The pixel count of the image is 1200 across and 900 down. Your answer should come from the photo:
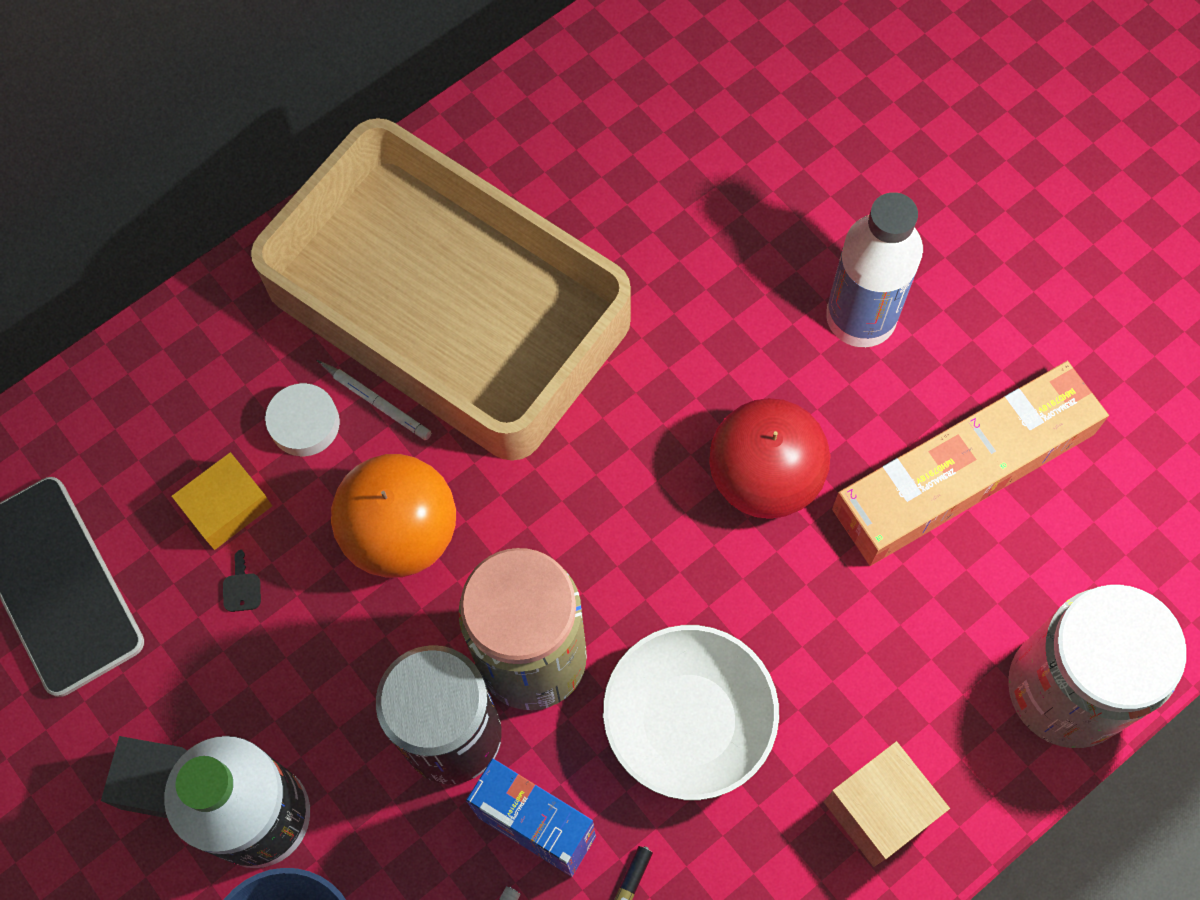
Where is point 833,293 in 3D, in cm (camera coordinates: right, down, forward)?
(16.4, -11.0, 109.9)

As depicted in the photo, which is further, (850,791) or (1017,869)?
(1017,869)

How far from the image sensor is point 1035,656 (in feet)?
3.171

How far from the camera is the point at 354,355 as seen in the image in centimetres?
112.4

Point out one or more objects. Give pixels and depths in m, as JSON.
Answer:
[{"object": "block", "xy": [222, 501], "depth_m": 1.071}, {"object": "box", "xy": [532, 817], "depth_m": 0.930}]

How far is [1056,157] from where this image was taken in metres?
1.181

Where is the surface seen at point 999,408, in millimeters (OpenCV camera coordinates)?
(274, -28, 1069)

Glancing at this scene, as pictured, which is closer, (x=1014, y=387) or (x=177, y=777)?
(x=177, y=777)

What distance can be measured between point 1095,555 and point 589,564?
13.69 inches

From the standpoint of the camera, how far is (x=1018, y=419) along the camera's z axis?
3.496 feet

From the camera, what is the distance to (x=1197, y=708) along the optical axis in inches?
73.04

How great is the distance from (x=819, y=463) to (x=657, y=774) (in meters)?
0.230

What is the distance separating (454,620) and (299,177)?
18.08 inches

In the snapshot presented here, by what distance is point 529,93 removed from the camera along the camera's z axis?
120.9 centimetres

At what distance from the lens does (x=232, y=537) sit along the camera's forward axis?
108.8cm

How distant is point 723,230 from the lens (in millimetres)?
1164

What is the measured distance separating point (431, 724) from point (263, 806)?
0.361ft

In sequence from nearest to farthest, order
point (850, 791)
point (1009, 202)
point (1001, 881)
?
point (850, 791) < point (1009, 202) < point (1001, 881)
